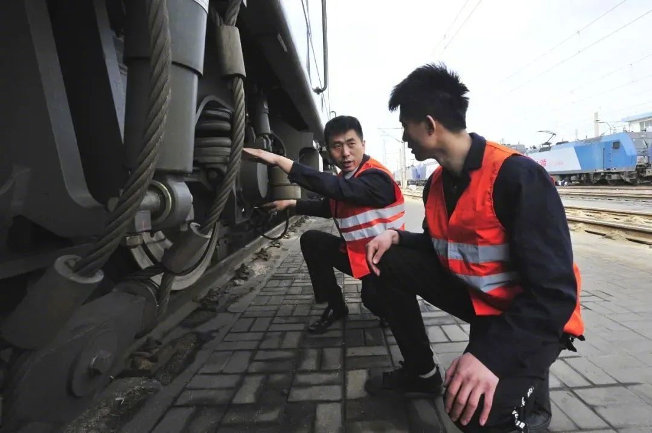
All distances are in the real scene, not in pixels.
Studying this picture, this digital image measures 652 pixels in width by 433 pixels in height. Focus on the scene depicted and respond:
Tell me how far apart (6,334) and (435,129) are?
146 cm

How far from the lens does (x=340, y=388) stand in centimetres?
191

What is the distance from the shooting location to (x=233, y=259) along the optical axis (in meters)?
4.22

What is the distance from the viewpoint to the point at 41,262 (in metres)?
1.39

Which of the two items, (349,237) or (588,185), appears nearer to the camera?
(349,237)

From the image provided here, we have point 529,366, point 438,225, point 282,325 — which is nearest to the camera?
point 529,366

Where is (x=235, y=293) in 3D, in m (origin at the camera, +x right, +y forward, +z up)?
(-0.87, 3.55, -0.74)

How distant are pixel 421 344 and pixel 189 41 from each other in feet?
5.31

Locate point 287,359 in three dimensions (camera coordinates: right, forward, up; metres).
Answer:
(-0.24, 2.25, -0.87)

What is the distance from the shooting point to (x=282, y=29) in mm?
2336

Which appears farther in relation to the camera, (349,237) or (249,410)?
(349,237)

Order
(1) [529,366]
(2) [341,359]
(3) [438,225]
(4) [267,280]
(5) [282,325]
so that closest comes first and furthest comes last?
(1) [529,366]
(3) [438,225]
(2) [341,359]
(5) [282,325]
(4) [267,280]

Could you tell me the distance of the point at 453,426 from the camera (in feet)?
5.22

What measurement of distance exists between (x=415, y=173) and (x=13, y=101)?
60612 millimetres

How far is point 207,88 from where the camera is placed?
7.89ft

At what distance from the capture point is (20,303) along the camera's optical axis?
926 mm

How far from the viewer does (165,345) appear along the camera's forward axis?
2.33 m

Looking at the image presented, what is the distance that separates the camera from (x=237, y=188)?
2.93 metres

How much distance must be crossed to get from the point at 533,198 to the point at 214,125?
1.82 meters

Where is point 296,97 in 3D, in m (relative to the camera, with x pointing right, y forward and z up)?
(-0.30, 3.70, 1.19)

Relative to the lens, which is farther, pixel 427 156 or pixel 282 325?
pixel 282 325

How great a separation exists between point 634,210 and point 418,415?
9.60 m

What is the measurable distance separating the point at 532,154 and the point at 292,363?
33.2m
